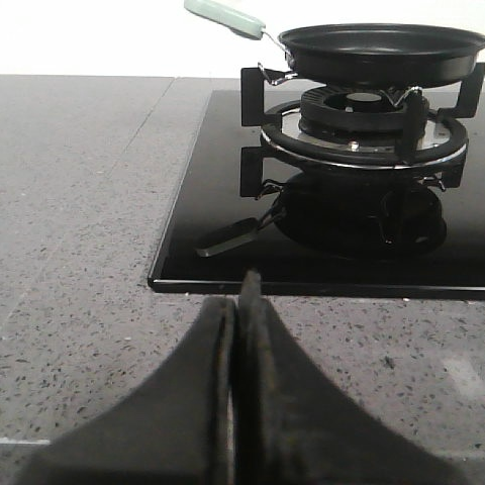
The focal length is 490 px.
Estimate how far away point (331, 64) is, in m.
0.36
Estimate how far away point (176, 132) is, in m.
0.48
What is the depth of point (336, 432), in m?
0.07
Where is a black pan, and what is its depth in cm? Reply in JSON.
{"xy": [447, 55], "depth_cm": 34.5}
